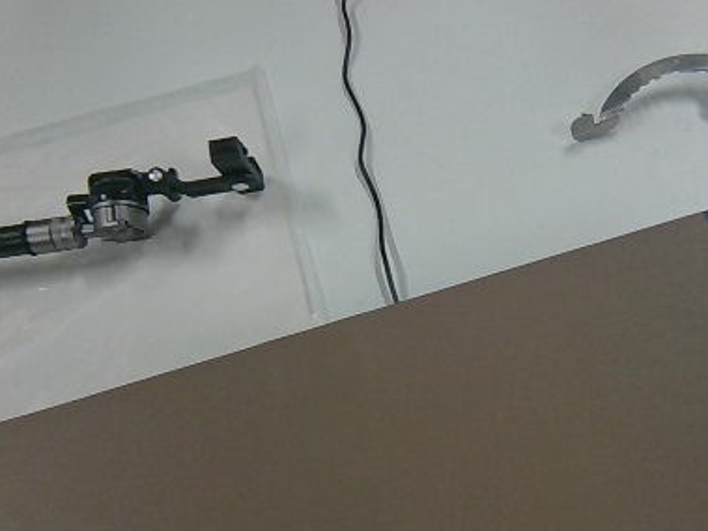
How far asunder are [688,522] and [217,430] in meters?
0.236

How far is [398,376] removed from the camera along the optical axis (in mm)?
447

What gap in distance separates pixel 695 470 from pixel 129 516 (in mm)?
278

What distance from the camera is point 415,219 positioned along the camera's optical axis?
0.620 m

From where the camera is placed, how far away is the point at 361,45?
0.709 meters

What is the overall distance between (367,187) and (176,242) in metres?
0.141

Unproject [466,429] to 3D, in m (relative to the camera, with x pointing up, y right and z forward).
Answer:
(-0.082, 0.056, 0.429)

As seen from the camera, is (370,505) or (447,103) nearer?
(370,505)

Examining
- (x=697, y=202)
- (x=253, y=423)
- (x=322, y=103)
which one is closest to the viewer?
(x=253, y=423)

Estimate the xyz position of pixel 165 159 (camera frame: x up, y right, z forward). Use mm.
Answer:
(78, -140, 675)

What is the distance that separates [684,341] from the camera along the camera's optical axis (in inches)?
17.29

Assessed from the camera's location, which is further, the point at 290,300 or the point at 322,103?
the point at 322,103

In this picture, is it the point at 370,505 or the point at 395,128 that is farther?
the point at 395,128

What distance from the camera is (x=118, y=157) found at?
0.682m

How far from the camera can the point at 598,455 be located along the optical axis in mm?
414

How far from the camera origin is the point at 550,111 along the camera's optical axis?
655mm

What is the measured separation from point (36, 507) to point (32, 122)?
0.370 metres

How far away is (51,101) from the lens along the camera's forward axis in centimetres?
71.8

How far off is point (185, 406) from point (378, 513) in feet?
0.378

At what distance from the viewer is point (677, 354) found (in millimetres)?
436

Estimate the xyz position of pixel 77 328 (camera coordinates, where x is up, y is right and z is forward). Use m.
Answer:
(-0.044, -0.189, 0.613)

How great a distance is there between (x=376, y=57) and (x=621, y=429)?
1.280 ft

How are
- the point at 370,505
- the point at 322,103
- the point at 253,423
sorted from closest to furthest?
the point at 370,505
the point at 253,423
the point at 322,103
